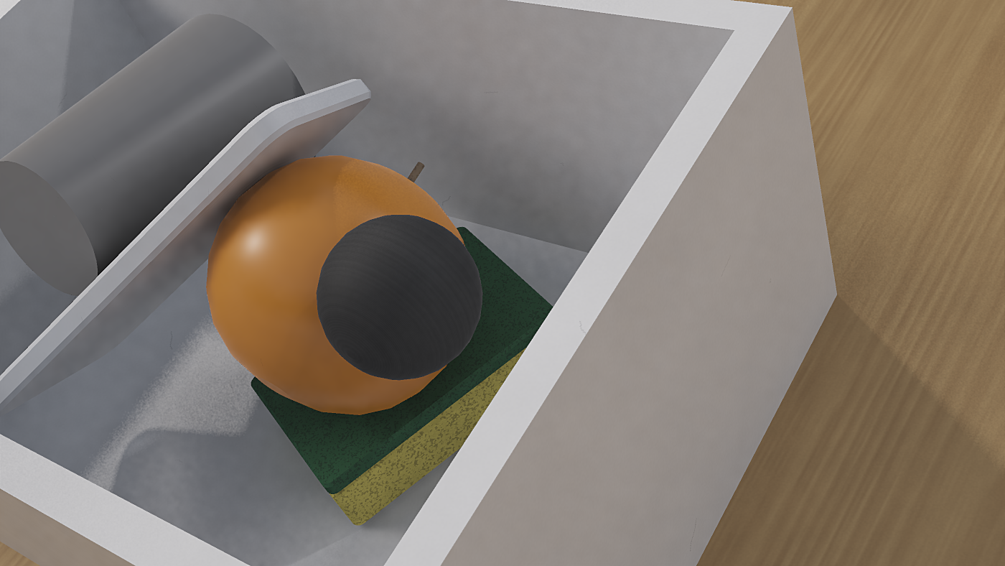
What's the z-distance of the ball near (399, 297) from the camera? Tell me briefly. I'd say 28.7 centimeters.
Say the depth of pixel (929, 184). Tell me briefly. 41.4 centimeters or so.
What's the distance between the ball near (399, 297) and the phone near (176, 240)? Tell me briefly. About 9.5 centimeters, straight-line.
Estimate the true distance between the cup near (134, 146) and pixel (293, 383). Tell me briefly. Just about 9.0 centimeters.
What depth does the camera see the cup near (134, 146) at? Tell me briefly. Around 36.4 centimeters.
Give me the range from the camera to the phone near (176, 240). Tell me briefly. 34.9 centimeters from the camera.
For this image, determine the depth of pixel (271, 307). Tell me briefly. Roughly 32.9 centimeters.
Are the camera and pixel (301, 182) separated by more than 80 centimeters? no
